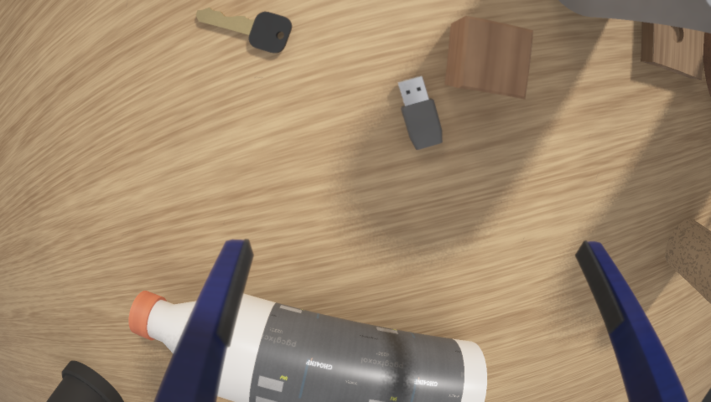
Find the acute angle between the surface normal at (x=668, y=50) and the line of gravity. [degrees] 0 deg
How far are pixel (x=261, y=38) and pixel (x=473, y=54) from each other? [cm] 9.9 cm
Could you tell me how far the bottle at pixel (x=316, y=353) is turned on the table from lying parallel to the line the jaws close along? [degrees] 13 deg
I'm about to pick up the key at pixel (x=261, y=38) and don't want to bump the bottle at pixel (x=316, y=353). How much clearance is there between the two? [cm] 13.3 cm
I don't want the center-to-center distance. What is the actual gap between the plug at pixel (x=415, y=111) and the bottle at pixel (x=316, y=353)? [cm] 10.3 cm
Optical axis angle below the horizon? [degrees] 68 deg
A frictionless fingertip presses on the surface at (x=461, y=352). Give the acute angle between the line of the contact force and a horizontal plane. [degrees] 4 deg
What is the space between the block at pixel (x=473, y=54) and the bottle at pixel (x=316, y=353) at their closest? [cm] 13.5 cm
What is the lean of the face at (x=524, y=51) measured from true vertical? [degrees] 90 deg
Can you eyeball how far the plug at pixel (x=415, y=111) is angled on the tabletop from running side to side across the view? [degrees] 72 deg
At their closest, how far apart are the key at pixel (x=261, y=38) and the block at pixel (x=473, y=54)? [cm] 7.6 cm
